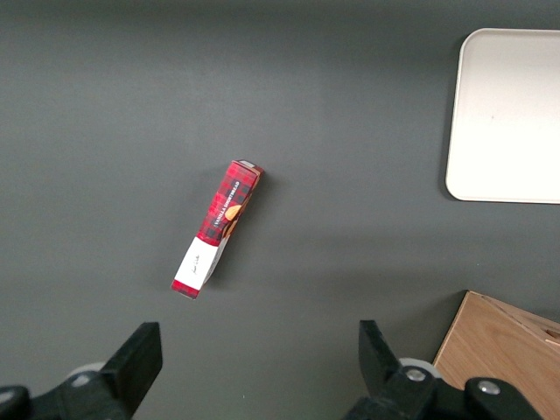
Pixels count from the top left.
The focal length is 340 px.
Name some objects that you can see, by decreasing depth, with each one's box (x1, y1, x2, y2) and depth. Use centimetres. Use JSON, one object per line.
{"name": "white tray", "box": [446, 29, 560, 204], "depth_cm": 55.9}
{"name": "wooden block", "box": [434, 291, 560, 420], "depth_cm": 50.4}
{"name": "red shortbread box", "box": [172, 160, 263, 299], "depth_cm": 47.6}

